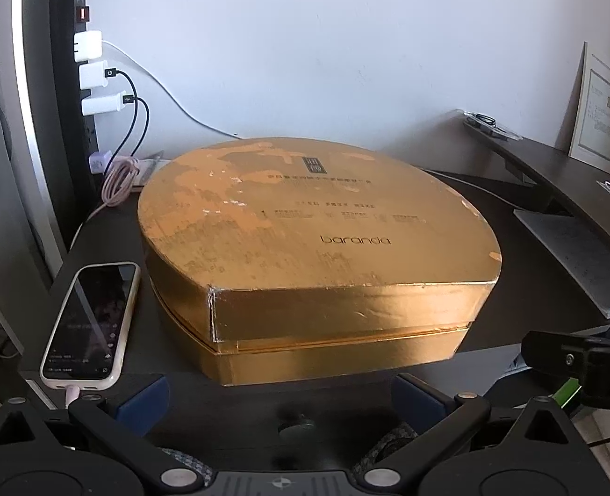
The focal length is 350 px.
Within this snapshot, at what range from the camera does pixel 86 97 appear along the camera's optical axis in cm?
43.1

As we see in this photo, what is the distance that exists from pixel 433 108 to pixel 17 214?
30.39 inches

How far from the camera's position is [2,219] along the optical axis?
388 mm

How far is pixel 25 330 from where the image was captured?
1.694ft

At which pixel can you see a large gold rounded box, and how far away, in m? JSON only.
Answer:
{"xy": [316, 254], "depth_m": 0.249}

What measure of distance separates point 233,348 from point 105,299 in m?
0.169

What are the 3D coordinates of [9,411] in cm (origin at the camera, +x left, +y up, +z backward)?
(8.1, -4.2, -6.1)

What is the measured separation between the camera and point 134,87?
50.5cm

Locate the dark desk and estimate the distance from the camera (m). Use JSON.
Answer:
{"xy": [507, 301], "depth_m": 0.391}

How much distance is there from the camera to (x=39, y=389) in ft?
0.802

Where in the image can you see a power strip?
(82, 23)

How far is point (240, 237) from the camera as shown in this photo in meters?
0.254

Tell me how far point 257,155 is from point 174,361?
9.65 inches

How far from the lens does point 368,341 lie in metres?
0.265

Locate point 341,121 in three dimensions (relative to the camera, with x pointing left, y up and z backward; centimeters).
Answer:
(-7.1, 24.4, -63.7)

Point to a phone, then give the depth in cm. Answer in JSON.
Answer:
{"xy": [91, 322], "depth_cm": 28.3}

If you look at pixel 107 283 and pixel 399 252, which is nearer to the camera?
pixel 399 252

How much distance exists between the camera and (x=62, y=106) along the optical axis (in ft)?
1.368

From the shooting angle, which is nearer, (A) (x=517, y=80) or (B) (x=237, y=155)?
(B) (x=237, y=155)

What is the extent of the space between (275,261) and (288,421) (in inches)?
7.86

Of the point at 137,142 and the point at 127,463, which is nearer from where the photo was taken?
the point at 127,463
